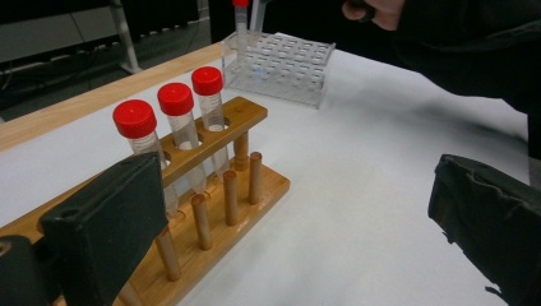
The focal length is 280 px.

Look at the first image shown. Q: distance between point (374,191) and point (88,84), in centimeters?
around 181.8 cm
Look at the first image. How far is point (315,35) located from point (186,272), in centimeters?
around 119.9 cm
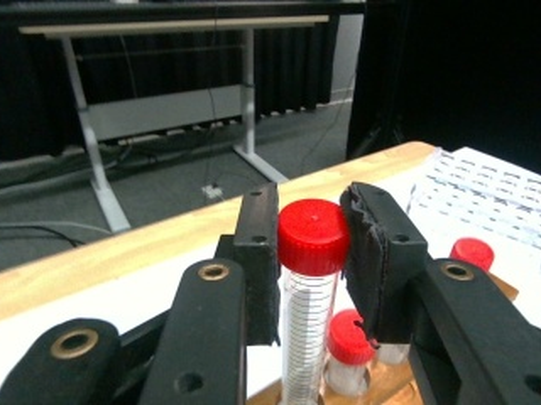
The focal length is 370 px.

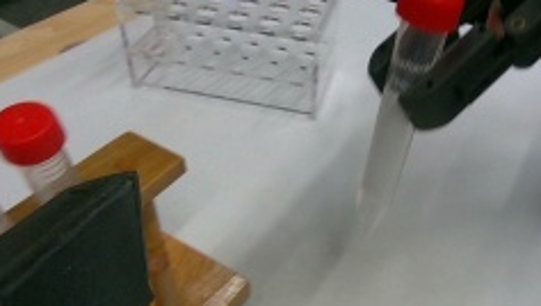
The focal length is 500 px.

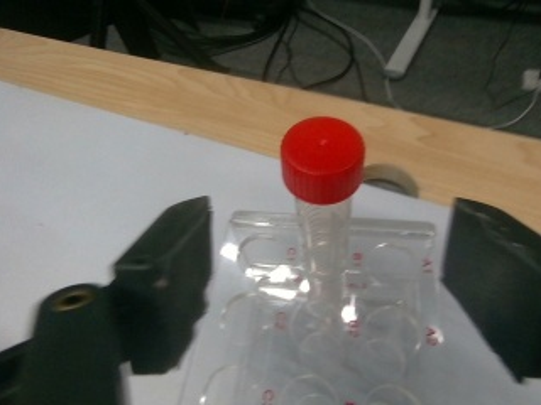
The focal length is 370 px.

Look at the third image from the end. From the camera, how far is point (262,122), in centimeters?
around 247.5 cm
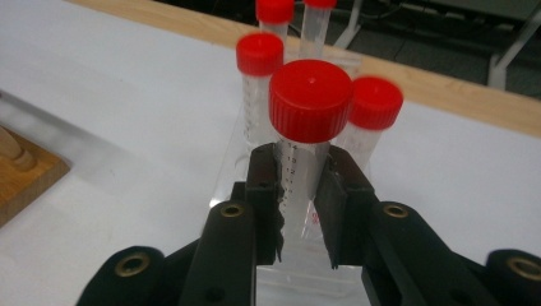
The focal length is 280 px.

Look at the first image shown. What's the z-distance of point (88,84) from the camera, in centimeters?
around 160.9 cm
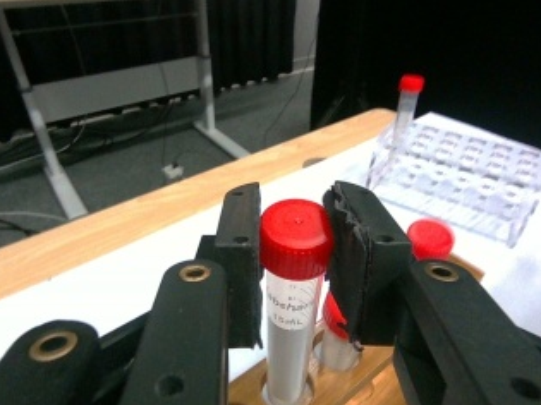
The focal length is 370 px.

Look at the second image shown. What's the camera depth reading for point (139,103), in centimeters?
around 159.5 cm
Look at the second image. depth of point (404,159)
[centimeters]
around 64.7 cm
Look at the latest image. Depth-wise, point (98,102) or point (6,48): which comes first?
point (6,48)
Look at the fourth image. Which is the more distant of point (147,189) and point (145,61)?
point (145,61)
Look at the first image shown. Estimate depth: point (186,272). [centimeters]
around 20.4 cm
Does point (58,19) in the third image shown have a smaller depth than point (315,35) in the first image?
yep
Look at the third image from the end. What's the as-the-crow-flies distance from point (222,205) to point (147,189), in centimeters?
around 5.8 cm
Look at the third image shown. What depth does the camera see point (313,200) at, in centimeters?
around 33.0 cm
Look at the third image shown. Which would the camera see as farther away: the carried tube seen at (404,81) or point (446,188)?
point (446,188)
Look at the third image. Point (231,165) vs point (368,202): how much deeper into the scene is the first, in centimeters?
around 14.2 cm
